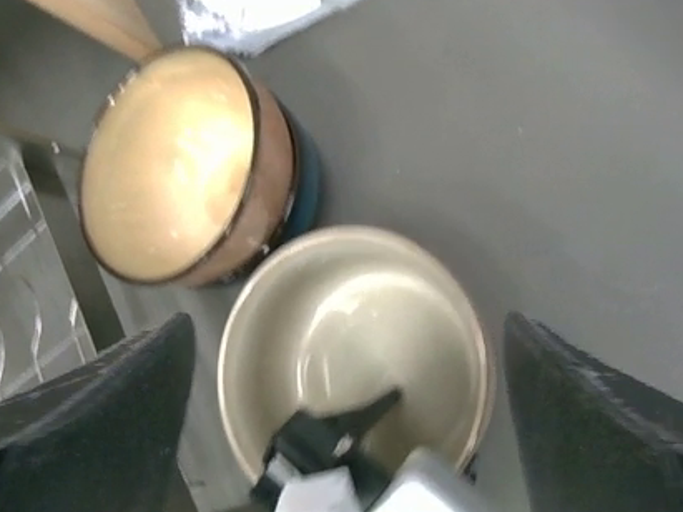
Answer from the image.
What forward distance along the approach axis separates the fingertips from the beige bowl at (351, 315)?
The approach depth from the fingertips to the beige bowl at (351, 315) is about 127mm.
